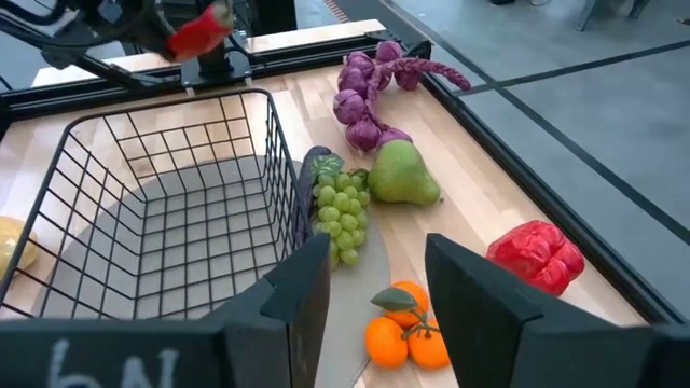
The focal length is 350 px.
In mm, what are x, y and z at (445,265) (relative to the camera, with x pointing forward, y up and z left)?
(86, -18, -26)

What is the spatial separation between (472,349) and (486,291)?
0.052ft

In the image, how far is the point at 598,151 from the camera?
191.0 cm

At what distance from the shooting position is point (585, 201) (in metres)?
1.66

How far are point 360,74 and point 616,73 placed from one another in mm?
2888

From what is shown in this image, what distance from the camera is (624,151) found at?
1.91 m

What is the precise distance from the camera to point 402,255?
0.41 m

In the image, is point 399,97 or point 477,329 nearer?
point 477,329

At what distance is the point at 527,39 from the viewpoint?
9.424 ft

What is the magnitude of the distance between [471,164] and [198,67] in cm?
53.1

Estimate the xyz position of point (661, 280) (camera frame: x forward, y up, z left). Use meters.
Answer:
(1.368, -0.354, -1.278)

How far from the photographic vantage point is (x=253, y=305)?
2.43 inches

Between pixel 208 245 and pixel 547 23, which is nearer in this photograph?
pixel 208 245

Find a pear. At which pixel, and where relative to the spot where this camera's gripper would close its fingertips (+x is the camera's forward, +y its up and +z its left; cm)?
(401, 176), offset (30.6, 3.9, -5.9)

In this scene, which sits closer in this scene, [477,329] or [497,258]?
[477,329]

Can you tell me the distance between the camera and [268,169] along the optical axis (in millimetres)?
488

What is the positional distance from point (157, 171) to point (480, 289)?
0.52m

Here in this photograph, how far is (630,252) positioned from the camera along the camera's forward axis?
4.775 ft
